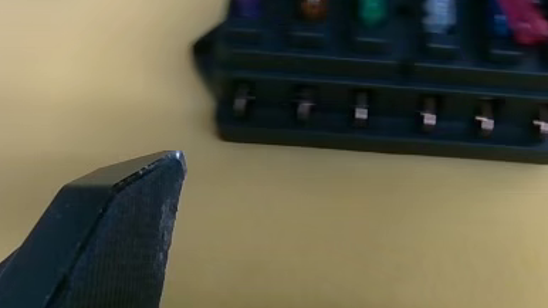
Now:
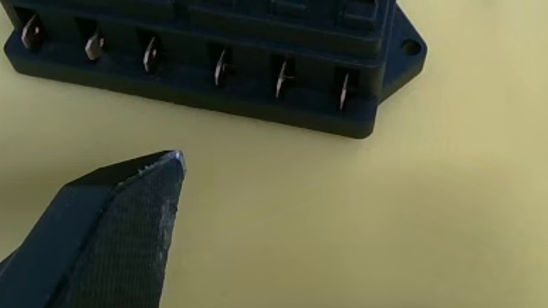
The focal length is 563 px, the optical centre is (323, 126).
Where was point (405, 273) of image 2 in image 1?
out of view
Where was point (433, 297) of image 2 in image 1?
out of view
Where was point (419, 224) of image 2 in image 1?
out of view
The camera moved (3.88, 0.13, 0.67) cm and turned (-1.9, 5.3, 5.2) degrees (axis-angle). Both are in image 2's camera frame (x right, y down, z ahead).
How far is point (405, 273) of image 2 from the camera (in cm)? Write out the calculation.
Match in image 1: out of view, so can't triangulate
Estimated depth ~ 12.6 cm
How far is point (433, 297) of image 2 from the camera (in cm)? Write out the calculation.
Match in image 1: out of view, so can't triangulate
Estimated depth ~ 12.2 cm
